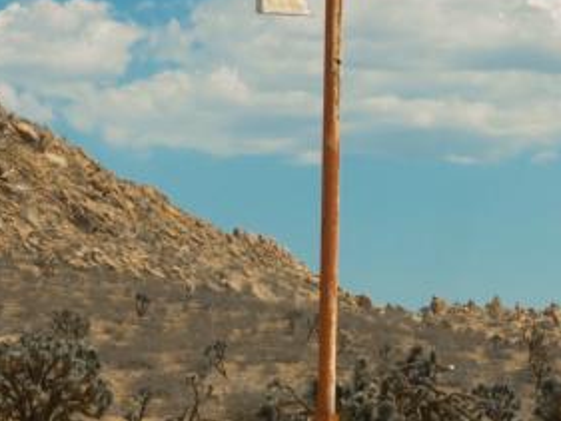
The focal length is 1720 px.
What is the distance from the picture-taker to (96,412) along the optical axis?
46.3 metres

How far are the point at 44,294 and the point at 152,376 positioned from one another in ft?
46.1

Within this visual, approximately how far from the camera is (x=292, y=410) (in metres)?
39.6

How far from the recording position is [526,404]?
6804 centimetres

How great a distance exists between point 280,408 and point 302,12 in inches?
1219

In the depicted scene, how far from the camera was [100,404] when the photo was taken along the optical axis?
45.8m

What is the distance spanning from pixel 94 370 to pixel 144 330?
87.9 ft

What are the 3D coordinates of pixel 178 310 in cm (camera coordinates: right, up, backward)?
(-463, -453, -7812)

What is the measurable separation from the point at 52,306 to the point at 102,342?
5.41 m

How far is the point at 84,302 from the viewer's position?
2979 inches

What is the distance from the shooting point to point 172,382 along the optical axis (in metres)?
62.0

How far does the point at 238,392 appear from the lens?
61.9 meters

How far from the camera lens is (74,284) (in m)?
80.0

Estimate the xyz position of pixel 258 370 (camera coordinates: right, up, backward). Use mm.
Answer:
(-857, -6216, -67041)

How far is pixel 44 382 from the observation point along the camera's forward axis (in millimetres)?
44414

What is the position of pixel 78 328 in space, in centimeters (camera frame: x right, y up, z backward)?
(-738, -430, -6285)
